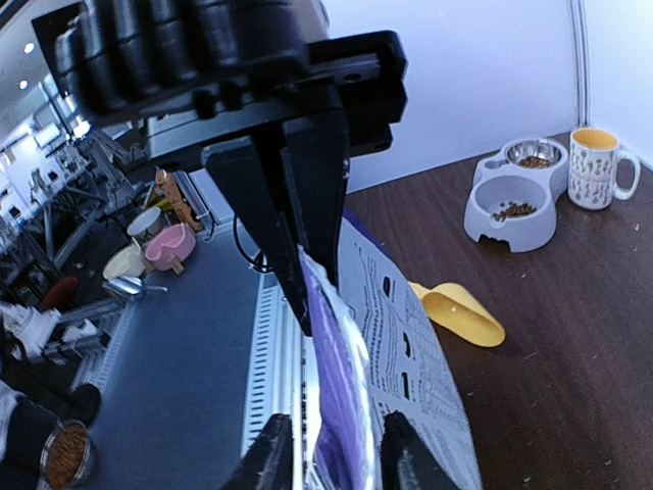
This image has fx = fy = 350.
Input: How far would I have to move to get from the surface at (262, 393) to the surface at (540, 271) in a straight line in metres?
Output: 0.427m
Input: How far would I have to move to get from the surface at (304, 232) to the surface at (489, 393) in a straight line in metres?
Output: 0.336m
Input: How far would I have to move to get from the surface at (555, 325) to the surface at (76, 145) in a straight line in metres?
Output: 4.300m
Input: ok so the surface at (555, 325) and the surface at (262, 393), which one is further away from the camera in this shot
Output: the surface at (262, 393)
